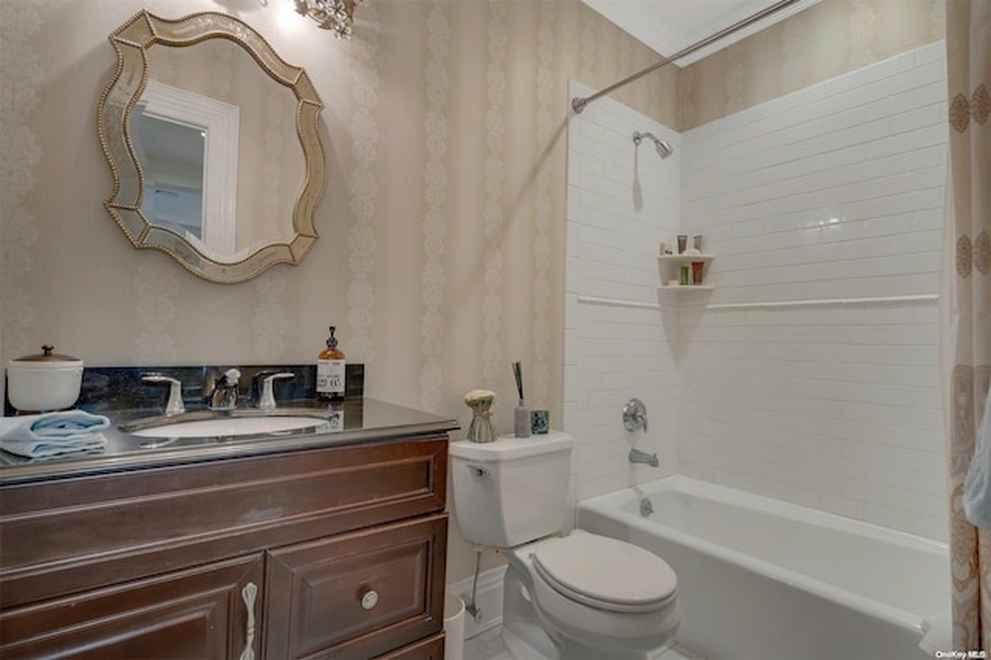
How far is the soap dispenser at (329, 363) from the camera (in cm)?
149.0
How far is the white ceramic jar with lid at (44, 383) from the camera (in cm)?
104.8
